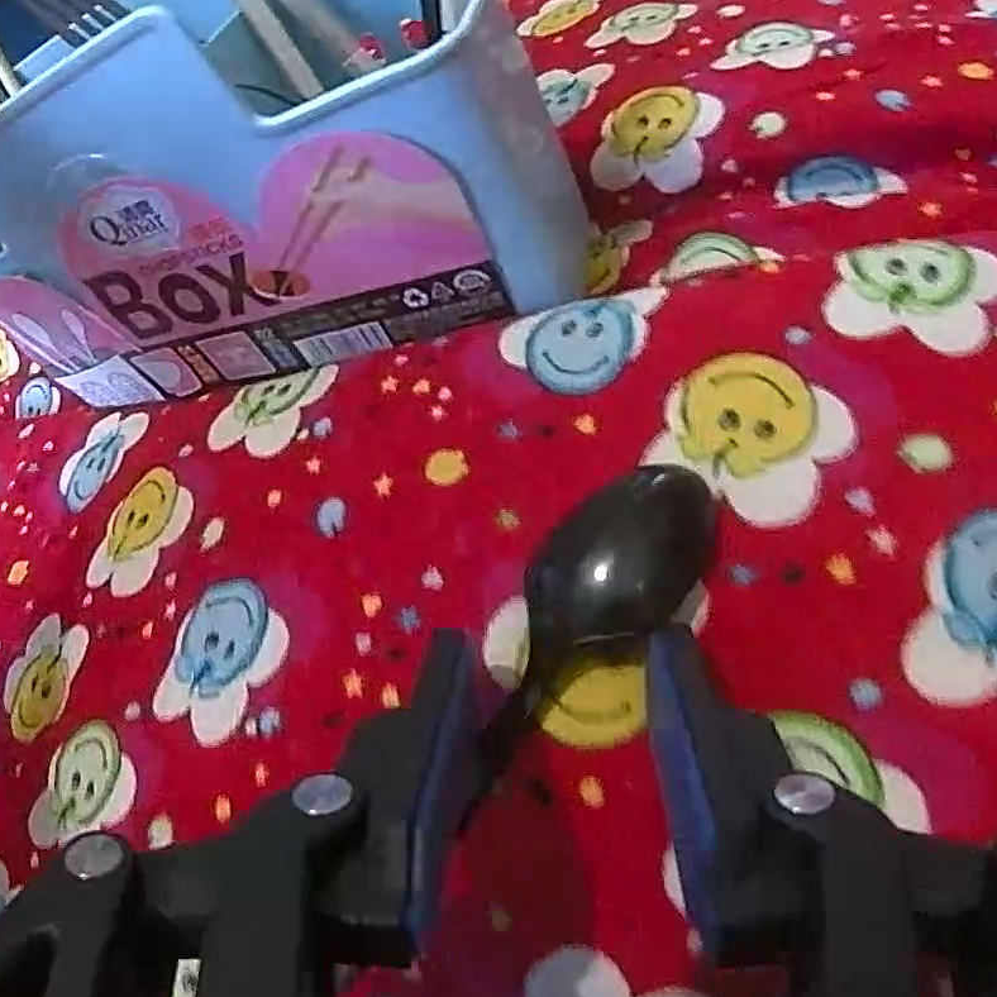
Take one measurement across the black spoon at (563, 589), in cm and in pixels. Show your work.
Real size ≈ 2.1 cm
Edges: (534, 556), (613, 645)
Size in pixels = sqrt((613 - 534)^2 + (645 - 556)^2) = 119 px
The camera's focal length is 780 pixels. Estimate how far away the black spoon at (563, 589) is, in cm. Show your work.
Distance = focal length * real size / size in pixels = 780 * 2.1 / 119 = 13.8 cm
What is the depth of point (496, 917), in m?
0.109
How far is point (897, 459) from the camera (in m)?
0.131
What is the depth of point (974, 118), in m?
0.179
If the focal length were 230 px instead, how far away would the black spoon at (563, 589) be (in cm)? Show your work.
Distance = focal length * real size / size in pixels = 230 * 2.1 / 119 = 4.1 cm
